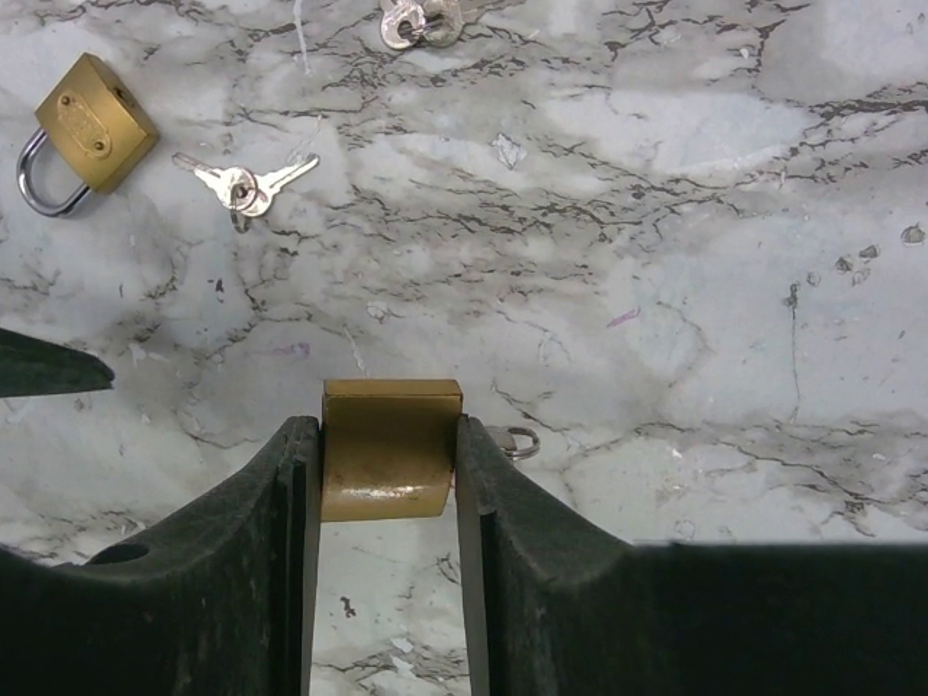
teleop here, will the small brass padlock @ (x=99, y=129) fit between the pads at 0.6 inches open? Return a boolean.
False

